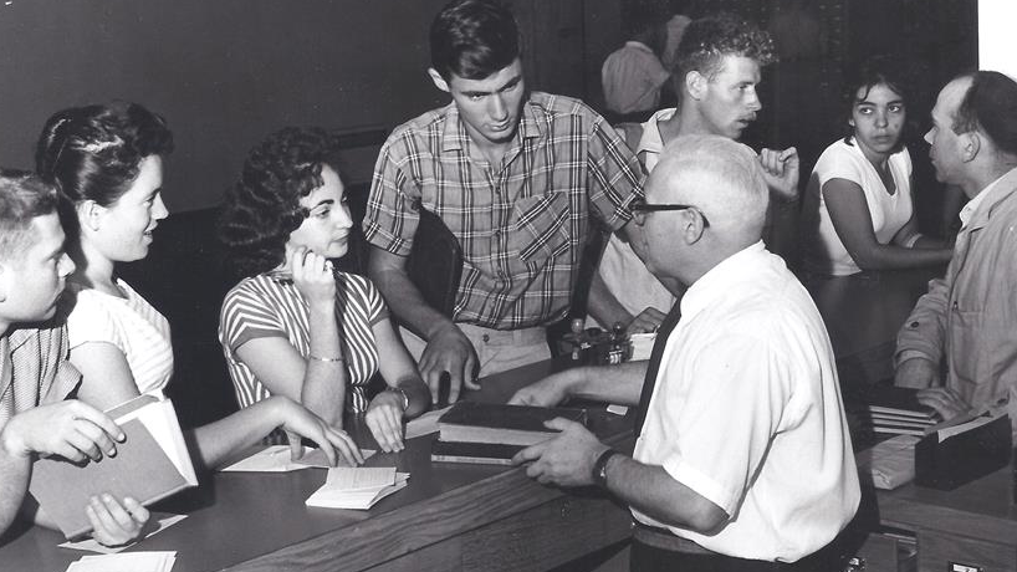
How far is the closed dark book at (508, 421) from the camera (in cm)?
255.7
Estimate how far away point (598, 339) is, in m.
3.22
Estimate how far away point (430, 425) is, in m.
2.73
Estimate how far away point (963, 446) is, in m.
2.79
